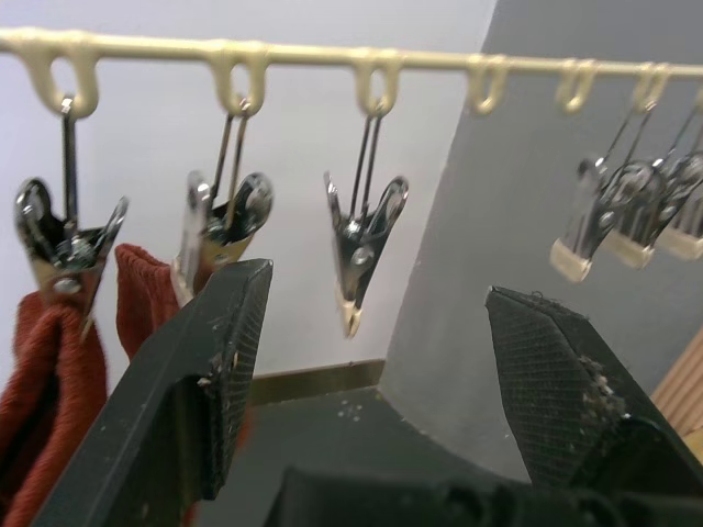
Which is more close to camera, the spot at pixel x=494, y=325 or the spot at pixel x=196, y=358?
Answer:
the spot at pixel x=196, y=358
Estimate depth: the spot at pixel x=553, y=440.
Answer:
75 mm
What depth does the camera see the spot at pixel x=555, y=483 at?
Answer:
74 mm
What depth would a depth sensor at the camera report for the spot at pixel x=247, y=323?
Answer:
77 mm
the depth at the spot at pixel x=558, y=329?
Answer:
78 mm
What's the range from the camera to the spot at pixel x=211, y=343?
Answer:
67 mm
